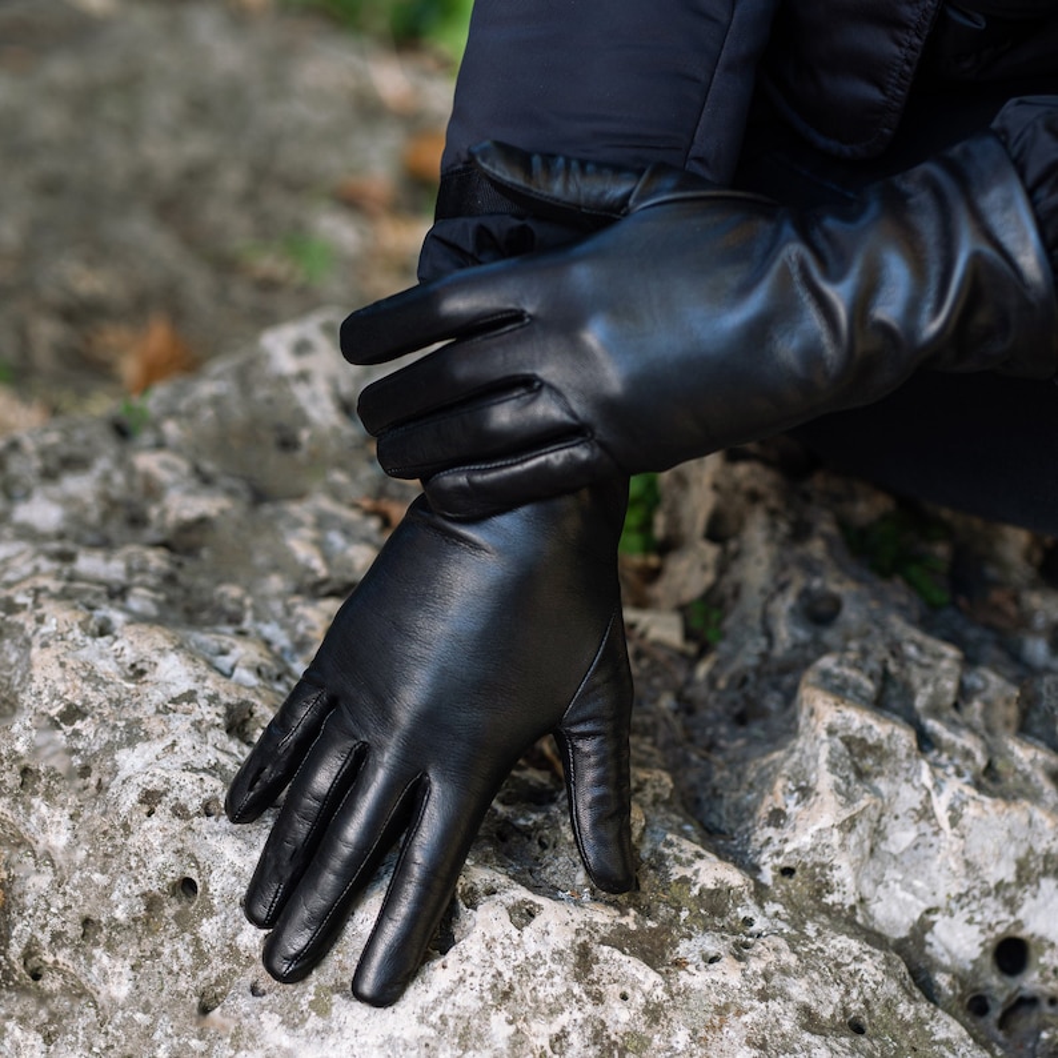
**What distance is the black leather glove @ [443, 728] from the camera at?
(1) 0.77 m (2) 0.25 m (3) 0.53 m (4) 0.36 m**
(3)

